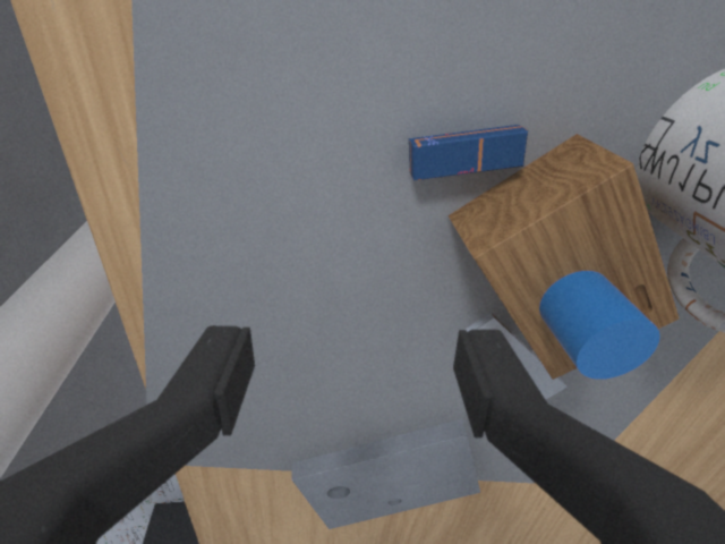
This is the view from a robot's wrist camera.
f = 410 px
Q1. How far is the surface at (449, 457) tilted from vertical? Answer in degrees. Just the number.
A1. 90

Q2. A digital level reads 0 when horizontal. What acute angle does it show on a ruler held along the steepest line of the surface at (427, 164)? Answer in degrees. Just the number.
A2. 0

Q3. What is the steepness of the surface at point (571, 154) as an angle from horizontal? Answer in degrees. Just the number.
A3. 90

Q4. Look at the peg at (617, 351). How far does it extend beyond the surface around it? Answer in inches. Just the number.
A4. 1.4

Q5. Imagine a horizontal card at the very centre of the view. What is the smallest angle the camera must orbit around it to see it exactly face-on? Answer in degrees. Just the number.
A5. 35

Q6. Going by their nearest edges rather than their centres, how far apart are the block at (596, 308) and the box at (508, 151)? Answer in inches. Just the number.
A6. 0.3

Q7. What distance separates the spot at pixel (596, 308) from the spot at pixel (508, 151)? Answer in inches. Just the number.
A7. 3.2

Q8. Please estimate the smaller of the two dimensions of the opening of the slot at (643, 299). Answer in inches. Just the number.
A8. 0.2

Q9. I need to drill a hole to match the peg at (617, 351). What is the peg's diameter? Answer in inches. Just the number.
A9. 1.4

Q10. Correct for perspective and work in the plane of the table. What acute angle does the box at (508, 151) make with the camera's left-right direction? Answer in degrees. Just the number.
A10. 6

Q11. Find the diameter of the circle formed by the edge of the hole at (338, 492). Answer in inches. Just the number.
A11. 0.8

